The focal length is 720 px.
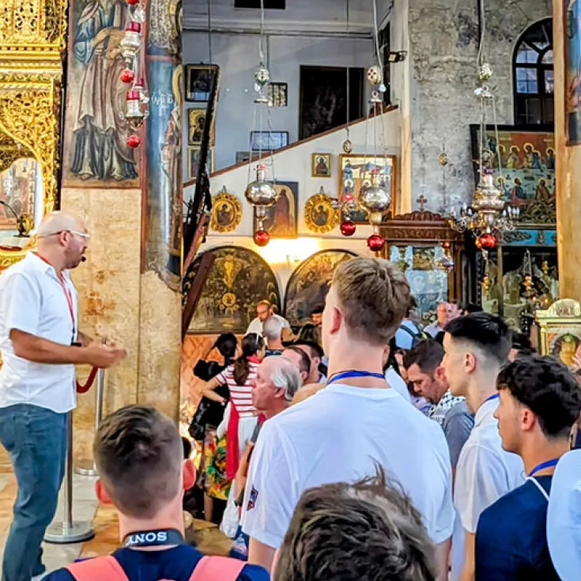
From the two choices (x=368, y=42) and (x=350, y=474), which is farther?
(x=368, y=42)

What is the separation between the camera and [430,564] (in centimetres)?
107

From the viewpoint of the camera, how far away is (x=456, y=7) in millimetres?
15025

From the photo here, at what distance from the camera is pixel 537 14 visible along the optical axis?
49.8 feet

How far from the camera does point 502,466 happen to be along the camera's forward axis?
2508mm

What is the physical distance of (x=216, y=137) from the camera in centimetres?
1747

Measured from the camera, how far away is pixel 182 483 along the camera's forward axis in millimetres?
1761

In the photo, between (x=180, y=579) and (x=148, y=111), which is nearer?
(x=180, y=579)

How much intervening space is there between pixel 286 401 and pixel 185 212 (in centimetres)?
967

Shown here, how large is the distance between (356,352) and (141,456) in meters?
0.71

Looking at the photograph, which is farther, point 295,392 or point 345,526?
point 295,392

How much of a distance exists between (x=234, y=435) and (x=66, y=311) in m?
1.69

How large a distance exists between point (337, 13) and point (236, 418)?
49.4 ft

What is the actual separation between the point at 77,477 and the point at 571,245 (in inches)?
253

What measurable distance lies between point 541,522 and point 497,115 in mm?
14079

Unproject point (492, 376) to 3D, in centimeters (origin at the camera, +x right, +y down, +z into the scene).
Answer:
(80, 34, 301)

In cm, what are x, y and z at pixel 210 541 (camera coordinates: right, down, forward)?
(-55, 171, 504)

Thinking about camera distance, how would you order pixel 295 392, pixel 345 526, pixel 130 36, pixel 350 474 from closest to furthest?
pixel 345 526 < pixel 350 474 < pixel 295 392 < pixel 130 36

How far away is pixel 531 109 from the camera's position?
15512 millimetres

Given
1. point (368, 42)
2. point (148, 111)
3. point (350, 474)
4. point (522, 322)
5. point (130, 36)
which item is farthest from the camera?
point (368, 42)

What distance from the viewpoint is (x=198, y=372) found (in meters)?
6.23

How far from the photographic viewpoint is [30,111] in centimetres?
800

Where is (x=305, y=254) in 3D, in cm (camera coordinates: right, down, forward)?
(31, -78, 1530)
